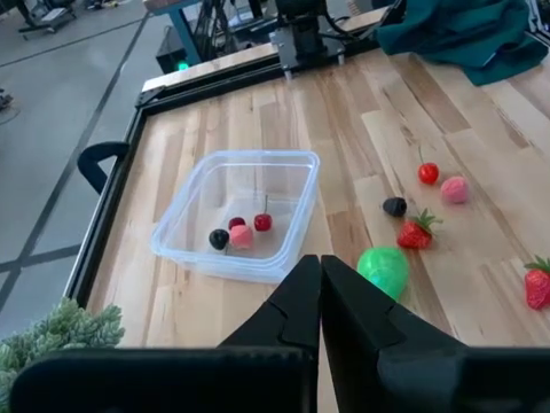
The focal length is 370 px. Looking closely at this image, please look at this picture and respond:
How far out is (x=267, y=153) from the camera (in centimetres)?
46.7

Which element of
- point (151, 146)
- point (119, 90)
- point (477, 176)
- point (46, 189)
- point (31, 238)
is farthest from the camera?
point (119, 90)

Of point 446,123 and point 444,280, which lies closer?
point 444,280

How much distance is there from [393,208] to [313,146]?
0.190m

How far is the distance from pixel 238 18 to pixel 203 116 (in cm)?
224.2

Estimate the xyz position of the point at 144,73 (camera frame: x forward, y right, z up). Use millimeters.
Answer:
(3331, -1146, 1170)

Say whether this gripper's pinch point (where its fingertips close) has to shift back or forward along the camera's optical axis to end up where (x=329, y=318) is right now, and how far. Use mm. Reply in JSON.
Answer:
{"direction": "back", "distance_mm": 22}

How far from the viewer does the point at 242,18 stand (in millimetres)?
2684

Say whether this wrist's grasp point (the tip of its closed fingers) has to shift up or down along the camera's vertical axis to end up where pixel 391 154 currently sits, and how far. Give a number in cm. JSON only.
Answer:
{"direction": "up", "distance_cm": 9.2}

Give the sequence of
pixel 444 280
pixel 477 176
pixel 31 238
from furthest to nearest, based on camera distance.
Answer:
1. pixel 31 238
2. pixel 477 176
3. pixel 444 280

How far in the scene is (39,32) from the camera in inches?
212.63

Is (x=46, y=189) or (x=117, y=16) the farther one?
(x=117, y=16)

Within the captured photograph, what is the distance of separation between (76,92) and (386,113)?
3.668m

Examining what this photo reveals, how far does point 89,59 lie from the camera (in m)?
4.054

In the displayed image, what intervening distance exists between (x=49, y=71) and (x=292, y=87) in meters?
4.384

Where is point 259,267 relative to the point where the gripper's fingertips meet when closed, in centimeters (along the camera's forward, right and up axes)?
(27.7, -3.1, -4.3)

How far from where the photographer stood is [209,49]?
186.7 centimetres

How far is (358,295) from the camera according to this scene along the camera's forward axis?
0.078 m

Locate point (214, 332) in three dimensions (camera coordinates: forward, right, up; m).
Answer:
(0.397, -0.064, -0.134)

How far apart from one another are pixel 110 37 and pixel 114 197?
179.61 inches

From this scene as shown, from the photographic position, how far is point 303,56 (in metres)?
0.726

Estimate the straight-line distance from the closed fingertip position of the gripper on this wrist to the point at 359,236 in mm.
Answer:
329

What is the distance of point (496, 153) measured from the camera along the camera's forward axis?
1.489ft

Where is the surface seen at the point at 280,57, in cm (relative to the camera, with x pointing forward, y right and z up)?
(74.7, 1.1, 29.8)

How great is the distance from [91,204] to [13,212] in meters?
0.605

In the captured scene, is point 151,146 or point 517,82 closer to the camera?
point 517,82

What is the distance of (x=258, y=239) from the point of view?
1.545 ft
